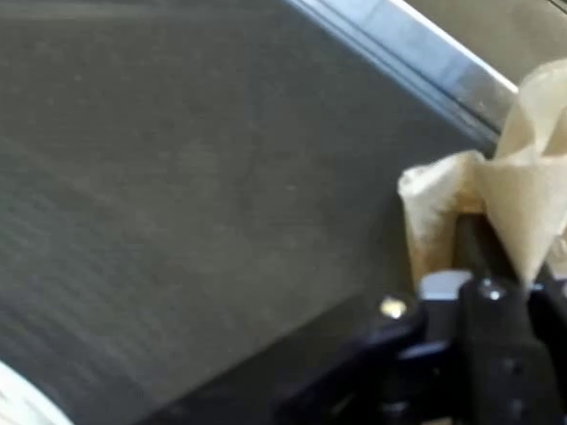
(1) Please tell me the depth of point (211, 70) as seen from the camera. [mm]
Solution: 172 millimeters
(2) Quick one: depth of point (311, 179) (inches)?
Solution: 7 inches
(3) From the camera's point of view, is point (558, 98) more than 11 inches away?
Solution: no
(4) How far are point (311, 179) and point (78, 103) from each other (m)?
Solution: 0.06 meters
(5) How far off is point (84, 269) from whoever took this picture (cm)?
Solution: 19 centimeters
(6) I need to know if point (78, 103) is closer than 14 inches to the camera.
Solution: yes
